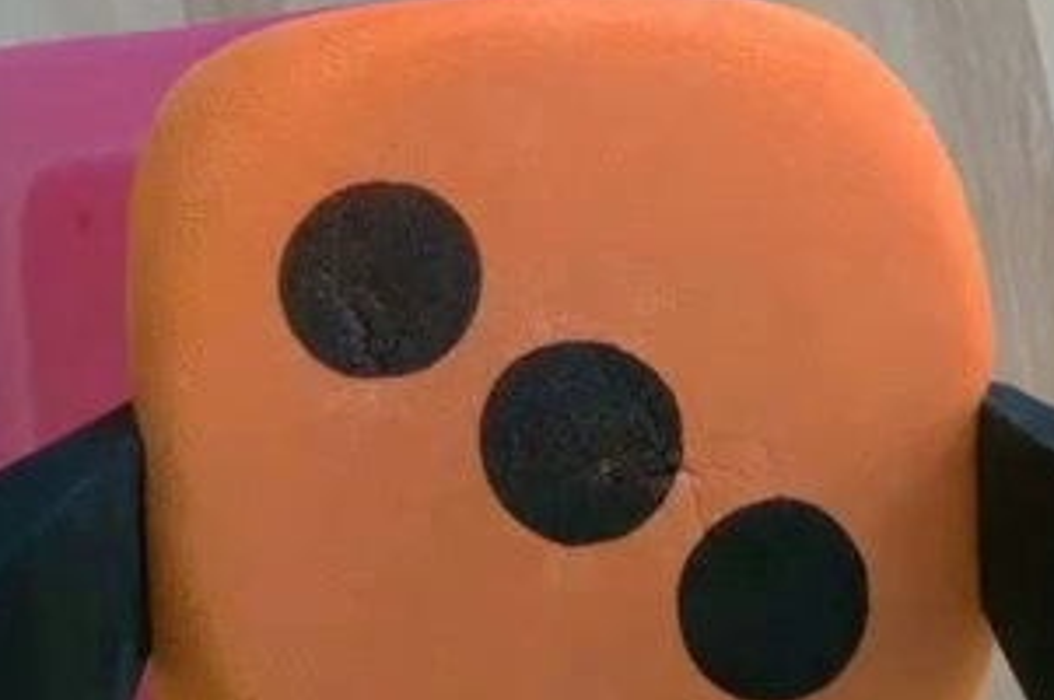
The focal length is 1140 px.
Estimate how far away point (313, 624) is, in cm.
9.3
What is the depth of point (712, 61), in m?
0.095
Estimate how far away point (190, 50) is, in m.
0.227
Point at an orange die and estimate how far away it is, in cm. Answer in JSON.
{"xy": [558, 516], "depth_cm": 9.4}
